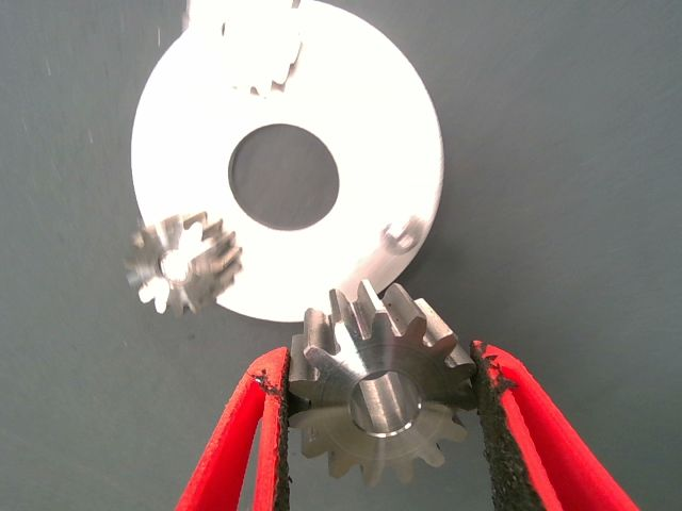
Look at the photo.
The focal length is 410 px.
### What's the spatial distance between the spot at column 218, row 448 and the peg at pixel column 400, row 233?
134 mm

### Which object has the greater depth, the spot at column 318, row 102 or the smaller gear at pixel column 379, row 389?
The spot at column 318, row 102

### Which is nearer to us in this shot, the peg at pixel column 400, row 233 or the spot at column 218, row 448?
The spot at column 218, row 448

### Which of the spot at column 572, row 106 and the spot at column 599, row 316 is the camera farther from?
The spot at column 599, row 316

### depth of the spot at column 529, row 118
181 mm

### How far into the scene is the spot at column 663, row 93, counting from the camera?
179 mm

